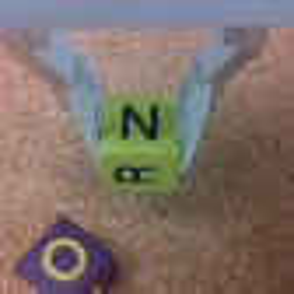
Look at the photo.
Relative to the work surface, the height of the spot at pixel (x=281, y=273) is 0.0 inches.
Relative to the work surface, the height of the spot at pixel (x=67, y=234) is 1.4 inches.
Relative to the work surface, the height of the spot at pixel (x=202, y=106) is 3.7 inches.
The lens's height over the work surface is 8.3 inches.
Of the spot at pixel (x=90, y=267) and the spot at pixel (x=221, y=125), the spot at pixel (x=221, y=125) is lower.
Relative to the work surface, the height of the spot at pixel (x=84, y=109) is 3.7 inches.
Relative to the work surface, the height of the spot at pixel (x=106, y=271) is 1.1 inches.
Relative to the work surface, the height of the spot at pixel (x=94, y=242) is 1.3 inches.
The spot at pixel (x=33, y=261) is 1.4 inches above the work surface.
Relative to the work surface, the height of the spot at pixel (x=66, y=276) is 1.4 inches.
